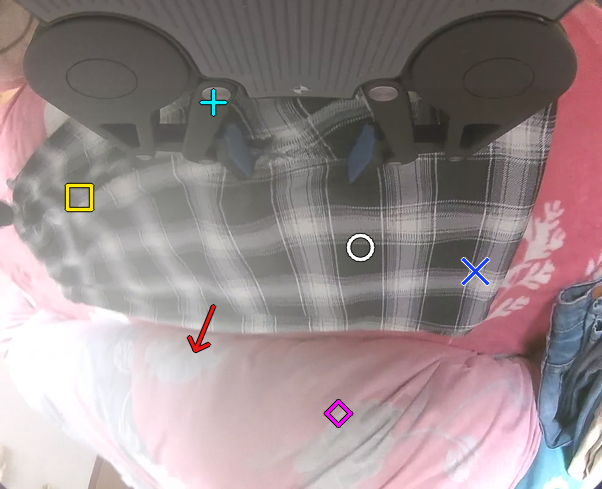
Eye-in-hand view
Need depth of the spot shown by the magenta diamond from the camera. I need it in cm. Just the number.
21.2
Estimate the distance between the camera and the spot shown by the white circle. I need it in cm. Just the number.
18.2
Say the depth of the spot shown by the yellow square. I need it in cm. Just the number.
18.5
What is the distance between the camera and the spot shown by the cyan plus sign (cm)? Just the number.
6.3
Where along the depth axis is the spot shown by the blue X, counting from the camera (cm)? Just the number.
17.4
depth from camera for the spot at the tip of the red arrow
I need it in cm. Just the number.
28.8
